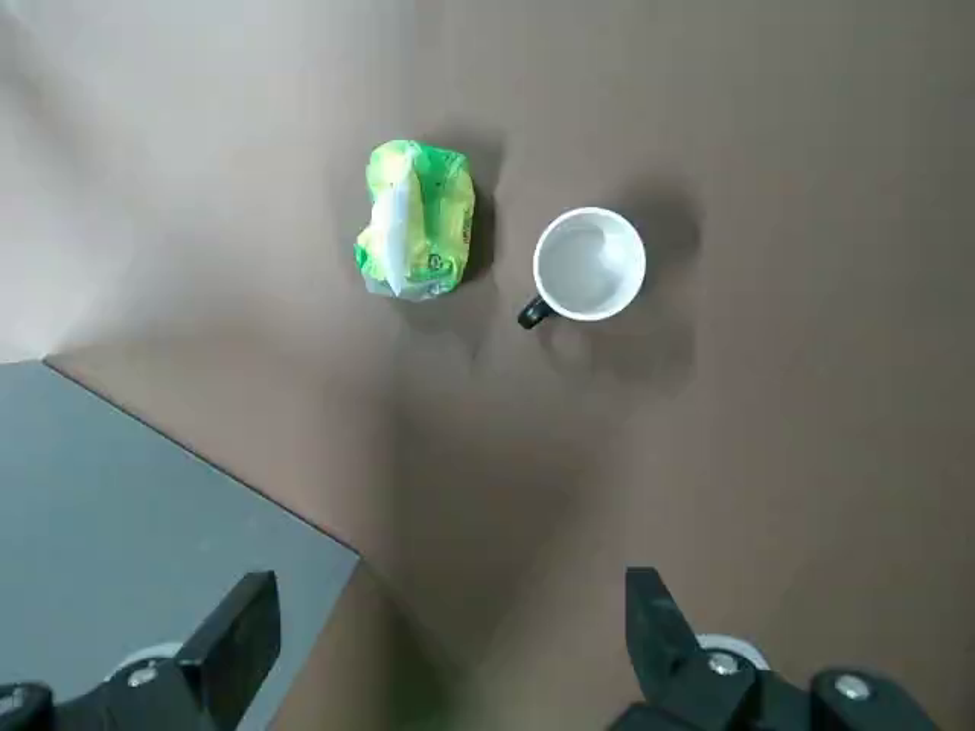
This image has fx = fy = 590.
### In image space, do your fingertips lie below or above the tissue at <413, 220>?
Below

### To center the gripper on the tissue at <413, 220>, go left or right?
Left

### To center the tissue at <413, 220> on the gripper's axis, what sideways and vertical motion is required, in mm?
Left 59mm, then up 141mm

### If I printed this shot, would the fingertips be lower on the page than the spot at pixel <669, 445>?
Yes

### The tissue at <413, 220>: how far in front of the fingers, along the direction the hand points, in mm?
379mm

